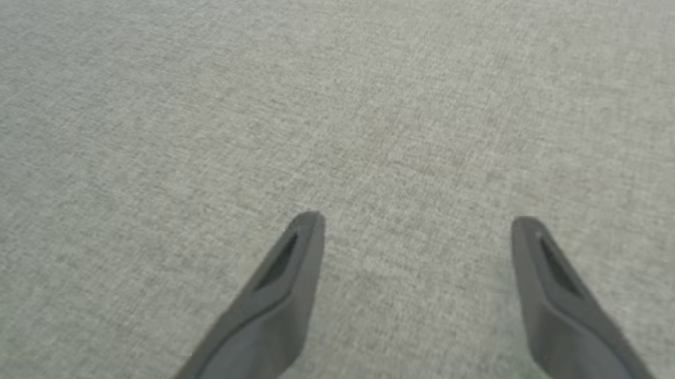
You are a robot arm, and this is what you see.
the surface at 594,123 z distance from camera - 140 millimetres
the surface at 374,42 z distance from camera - 188 millimetres
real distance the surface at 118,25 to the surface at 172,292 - 147 millimetres
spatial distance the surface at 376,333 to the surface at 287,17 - 151 millimetres
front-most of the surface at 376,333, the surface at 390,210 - the surface at 376,333
